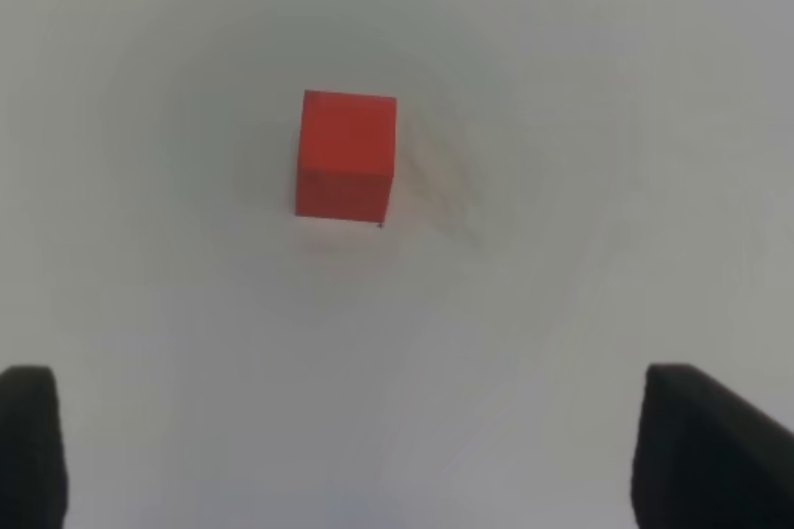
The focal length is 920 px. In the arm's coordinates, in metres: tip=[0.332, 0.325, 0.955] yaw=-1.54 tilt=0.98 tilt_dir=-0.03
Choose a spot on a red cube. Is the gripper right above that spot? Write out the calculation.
Red cube: pixel (344, 155)
Where the gripper would land: below the image
Error right in the image ≈ 0.018 m
Error up in the image ≈ 0.156 m
Image right, in the arm's axes = (cos(yaw), sin(yaw)) = (cos(-1.54), sin(-1.54)) = (0.031, -1.000)
Image up, in the arm's axes = (-sin(yaw), cos(yaw)) = (1.000, 0.031)
Move = error right * image right + error up * image up = 0.018 * (0.031, -1.000) + 0.156 * (1.000, 0.031) = (0.157, -0.013) m
New position = tip + move = (0.332, 0.325) + (0.157, -0.013) = (0.489, 0.312) m
Distance to move = sqrt(0.157^2 + (-0.013)^2) = 0.158 m
Lined up (within 0.02 m)? 0.158 >= 0.02, so no
